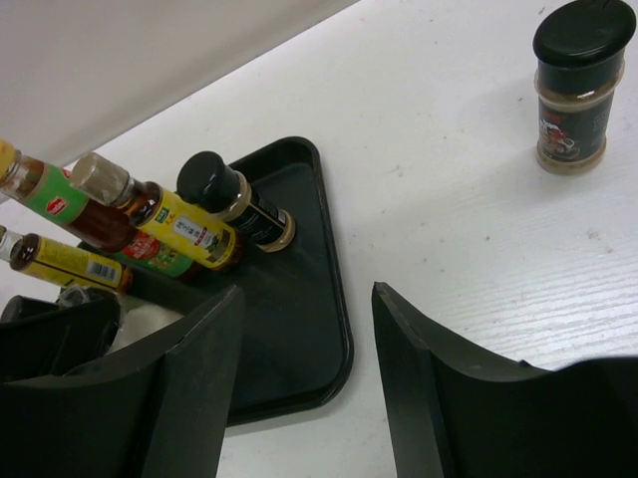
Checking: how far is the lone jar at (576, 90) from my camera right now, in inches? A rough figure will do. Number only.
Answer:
8
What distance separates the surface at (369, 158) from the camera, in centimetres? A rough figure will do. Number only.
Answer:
35
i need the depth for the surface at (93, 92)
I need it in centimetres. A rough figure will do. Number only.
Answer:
54
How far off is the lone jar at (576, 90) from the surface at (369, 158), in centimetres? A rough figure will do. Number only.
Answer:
17
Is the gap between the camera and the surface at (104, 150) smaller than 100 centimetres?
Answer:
Yes.
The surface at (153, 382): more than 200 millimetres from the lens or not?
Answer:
No.
